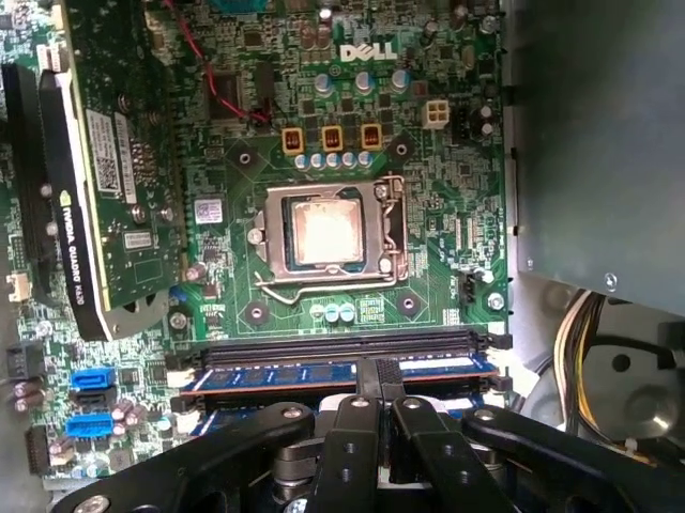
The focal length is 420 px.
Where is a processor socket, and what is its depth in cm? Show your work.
Location: (334, 234)
Opposite edges: (255, 248), (405, 232)
Size in pixels = sqrt((405 - 255)^2 + (248 - 232)^2) = 151 px
Real size ≈ 7.3 cm
Depth = focal length * real size / size in pixels = 420 * 7.3 / 151 = 20.3 cm
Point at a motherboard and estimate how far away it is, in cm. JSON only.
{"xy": [282, 175], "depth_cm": 20.3}
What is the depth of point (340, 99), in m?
0.200
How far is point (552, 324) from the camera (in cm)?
22.2
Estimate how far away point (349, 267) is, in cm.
20.4
